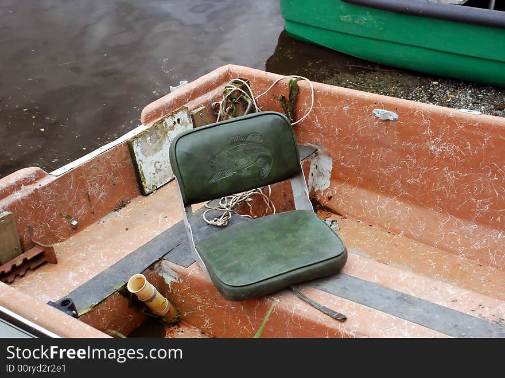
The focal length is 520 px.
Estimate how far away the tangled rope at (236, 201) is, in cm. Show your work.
Endpoints: (202, 217), (271, 199)
Real span ~ 36.2 cm
Apparent span = sqrt((271 - 202)**2 + (217 - 199)**2) = 71 px
Distance from the camera = focal length * real span / apparent span = 520 * 36.2 / 71 = 265.1 cm
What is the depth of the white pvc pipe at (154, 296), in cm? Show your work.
Endpoints: (131, 276), (176, 322)
Real span ~ 26.1 cm
Apparent span = sqrt((176 - 131)**2 + (322 - 276)**2) = 64 px
Distance from the camera = focal length * real span / apparent span = 520 * 26.1 / 64 = 212.1 cm
